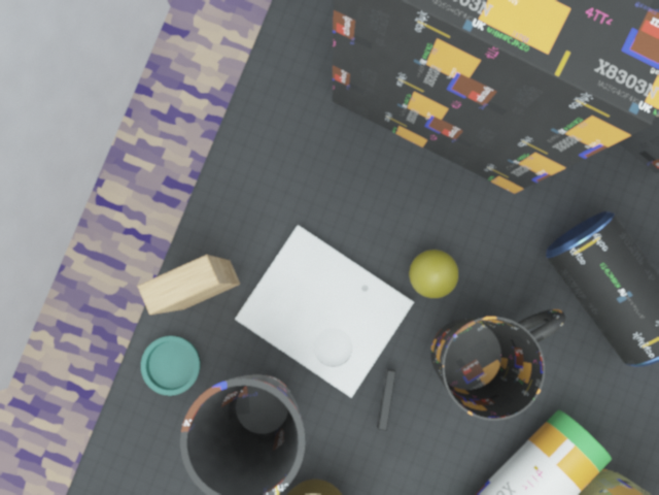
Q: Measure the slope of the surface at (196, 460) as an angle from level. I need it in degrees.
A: 85
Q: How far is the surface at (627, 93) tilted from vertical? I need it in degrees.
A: 90
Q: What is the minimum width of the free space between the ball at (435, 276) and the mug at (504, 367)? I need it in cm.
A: 2.4
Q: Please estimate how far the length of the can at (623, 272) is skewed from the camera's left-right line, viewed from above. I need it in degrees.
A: 55
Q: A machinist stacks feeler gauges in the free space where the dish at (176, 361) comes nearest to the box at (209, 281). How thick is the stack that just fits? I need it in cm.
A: 2.5
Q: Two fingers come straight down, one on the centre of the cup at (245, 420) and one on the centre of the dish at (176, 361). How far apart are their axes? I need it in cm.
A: 9.0
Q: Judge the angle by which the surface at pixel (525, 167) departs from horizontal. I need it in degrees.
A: 90
